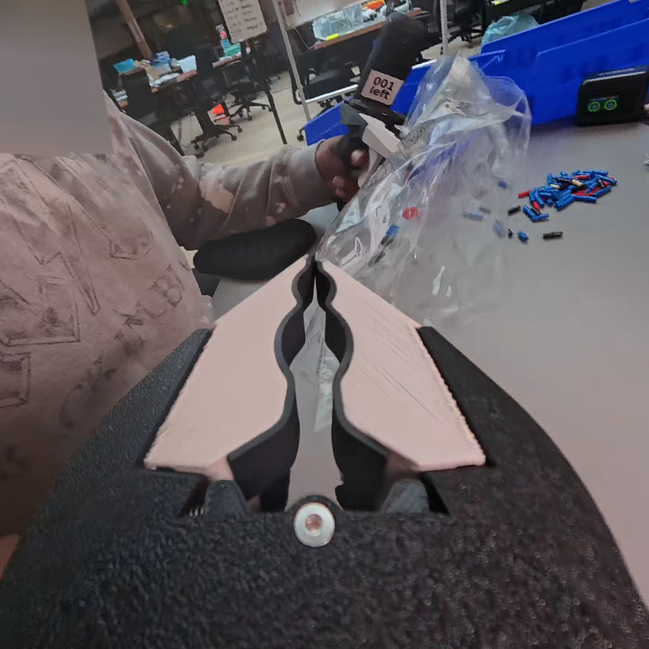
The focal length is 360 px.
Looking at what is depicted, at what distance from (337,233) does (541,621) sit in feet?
0.471

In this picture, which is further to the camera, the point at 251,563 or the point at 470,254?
the point at 470,254

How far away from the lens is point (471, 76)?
186 mm

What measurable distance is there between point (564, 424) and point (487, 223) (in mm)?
134

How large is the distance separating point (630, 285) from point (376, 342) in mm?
296

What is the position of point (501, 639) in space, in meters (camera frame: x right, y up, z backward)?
(0.021, -0.036, -0.046)

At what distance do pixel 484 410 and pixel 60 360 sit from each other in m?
0.268

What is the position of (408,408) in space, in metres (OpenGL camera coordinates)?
(0.017, -0.017, -0.076)

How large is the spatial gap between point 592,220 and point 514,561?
0.403 m

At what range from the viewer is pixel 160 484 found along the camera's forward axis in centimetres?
6.3

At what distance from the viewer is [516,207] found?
1.291ft

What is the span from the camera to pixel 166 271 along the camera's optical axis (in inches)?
13.22

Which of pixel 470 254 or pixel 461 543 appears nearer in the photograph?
pixel 461 543

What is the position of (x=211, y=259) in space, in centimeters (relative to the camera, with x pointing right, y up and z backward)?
(-15.6, 9.3, -48.0)

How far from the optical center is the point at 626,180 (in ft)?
1.246

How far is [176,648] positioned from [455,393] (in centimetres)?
6.2

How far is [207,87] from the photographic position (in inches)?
163.37

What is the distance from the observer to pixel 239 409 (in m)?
0.075

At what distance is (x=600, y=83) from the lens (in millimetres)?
457

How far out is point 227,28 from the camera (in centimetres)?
197.5
